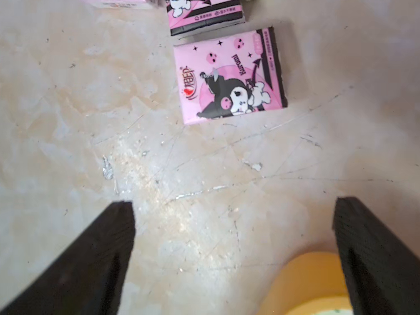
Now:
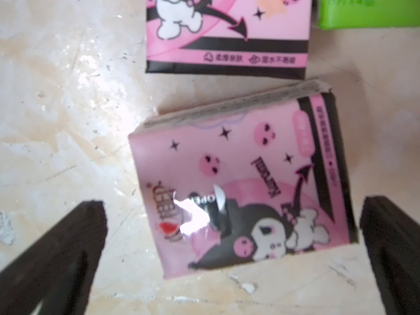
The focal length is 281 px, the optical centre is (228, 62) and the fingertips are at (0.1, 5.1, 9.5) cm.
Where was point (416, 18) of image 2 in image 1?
out of view
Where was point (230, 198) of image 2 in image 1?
[220, 75]
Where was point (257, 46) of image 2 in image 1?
[216, 7]
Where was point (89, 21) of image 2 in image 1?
[140, 33]
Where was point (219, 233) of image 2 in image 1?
[214, 95]
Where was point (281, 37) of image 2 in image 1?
[225, 0]
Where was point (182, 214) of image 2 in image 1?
[196, 84]
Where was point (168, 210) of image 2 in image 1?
[189, 82]
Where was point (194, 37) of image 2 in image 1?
[189, 11]
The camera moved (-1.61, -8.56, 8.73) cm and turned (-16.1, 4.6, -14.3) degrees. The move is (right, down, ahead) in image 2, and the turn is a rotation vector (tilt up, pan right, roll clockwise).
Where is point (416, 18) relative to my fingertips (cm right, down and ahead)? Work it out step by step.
In image 1: out of view, so can't triangulate
Depth by eye: about 8.5 cm
Right of the camera = (x - centre x) * depth / focal length = (416 - 228) * 8.5 / 281 = 5.7 cm
Down from the camera = (y - centre y) * depth / focal length = (18 - 62) * 8.5 / 281 = -1.3 cm
Offset = (right, down, depth) - fingertips = (5.7, -1.3, 8.5) - (0.1, 5.1, 9.5) = (5.6, -6.4, -1.0) cm
Between the fingers? no
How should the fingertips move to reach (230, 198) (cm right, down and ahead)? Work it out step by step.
In image 1: (220, 75)
Lens distortion: small
Without the rotation = (220, 75) rotated by (16.1, -4.6, 14.3) degrees = (204, -10)
Disparity in y = -10 - 198 = -208 px
Pixels from centre = -10 - 62 = -72 px
Depth = (focal length * move down - pixels from centre * move ahead) / disparity = (281 * (-8.56) - (-72) * 8.73) / (-208) = (-2405.36 - (-628.56)) / (-208) = -1776.8 / (-208) = 8.5 cm
Right of the camera: about 0.0 cm
Down from the camera: about 3.9 cm
Offset = (right, down, depth) - fingertips = (0.0, 3.9, 8.5) - (0.1, 5.1, 9.5) = (-0.1, -1.2, -1.0) cm
Between the fingers? maybe
